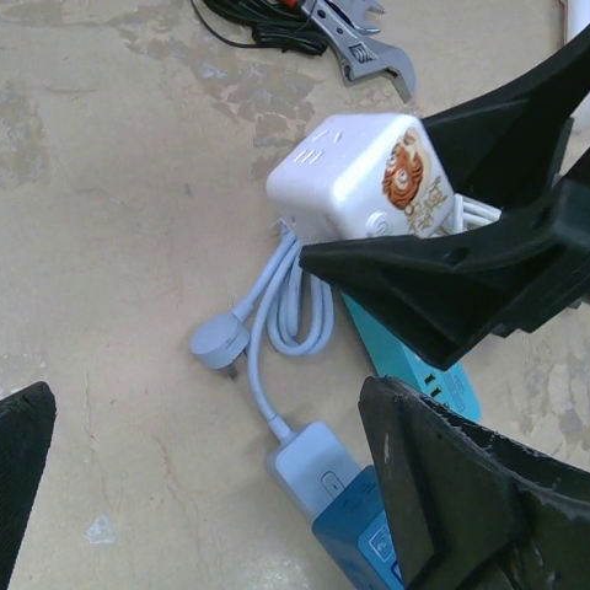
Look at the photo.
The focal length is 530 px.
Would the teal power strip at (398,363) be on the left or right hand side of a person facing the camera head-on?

Left

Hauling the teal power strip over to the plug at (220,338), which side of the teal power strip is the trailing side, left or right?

Right

